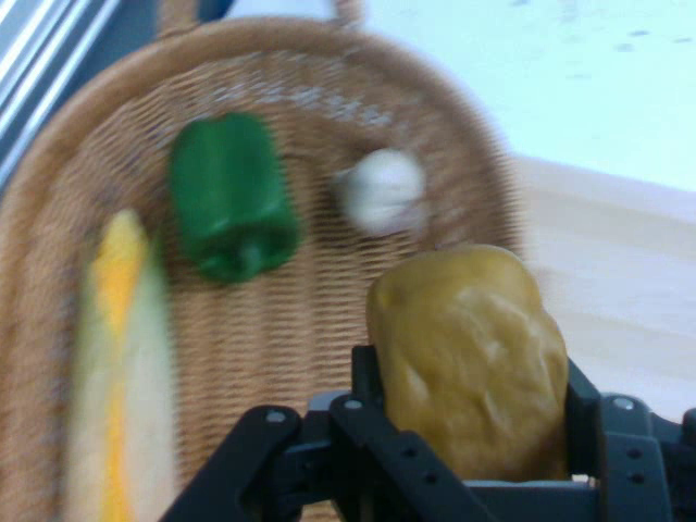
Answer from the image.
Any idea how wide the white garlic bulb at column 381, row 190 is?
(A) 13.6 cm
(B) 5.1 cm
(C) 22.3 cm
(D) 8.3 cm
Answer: B
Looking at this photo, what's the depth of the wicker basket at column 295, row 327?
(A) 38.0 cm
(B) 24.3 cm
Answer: A
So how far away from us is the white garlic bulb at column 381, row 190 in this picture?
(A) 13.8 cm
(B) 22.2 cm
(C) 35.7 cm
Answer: C
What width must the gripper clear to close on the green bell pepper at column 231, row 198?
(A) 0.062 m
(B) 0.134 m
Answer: A
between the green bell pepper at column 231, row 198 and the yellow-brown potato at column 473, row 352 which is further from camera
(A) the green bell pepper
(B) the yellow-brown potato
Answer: A
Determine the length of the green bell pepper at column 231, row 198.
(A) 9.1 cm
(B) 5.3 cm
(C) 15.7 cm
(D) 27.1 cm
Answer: A
